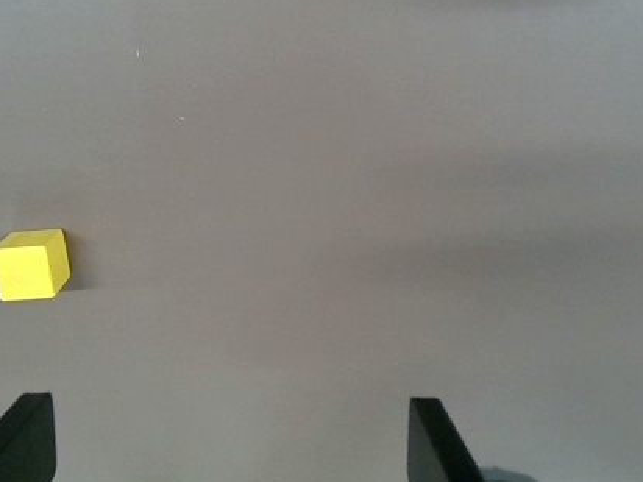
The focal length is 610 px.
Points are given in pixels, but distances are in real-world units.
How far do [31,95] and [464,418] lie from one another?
1.726 ft

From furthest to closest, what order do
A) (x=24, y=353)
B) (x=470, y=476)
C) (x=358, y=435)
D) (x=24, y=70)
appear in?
(x=358, y=435) → (x=24, y=353) → (x=24, y=70) → (x=470, y=476)

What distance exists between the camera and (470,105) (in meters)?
0.54

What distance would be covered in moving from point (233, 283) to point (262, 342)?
0.07 meters

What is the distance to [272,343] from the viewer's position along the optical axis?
1.977ft

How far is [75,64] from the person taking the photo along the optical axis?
498mm

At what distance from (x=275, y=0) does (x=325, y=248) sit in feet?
0.75

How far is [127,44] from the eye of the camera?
0.50m

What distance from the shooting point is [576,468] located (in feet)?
2.24

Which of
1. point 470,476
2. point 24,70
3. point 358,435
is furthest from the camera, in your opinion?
point 358,435

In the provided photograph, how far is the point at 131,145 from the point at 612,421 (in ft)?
1.85

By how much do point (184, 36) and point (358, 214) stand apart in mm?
223

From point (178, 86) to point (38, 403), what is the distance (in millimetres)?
415

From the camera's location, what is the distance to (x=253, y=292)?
583mm

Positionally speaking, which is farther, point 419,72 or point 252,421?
point 252,421

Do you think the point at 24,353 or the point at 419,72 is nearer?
the point at 419,72

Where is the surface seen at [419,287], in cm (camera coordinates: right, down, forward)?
(9.3, 4.4, 59.6)

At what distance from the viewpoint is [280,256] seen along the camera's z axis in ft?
1.88

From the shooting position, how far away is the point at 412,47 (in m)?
0.52

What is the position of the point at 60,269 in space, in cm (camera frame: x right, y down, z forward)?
(-23.6, 2.5, 53.1)

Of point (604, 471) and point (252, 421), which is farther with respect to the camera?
point (604, 471)

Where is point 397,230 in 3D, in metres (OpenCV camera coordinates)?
(0.070, -0.011, 0.575)

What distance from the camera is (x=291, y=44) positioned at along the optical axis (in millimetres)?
510
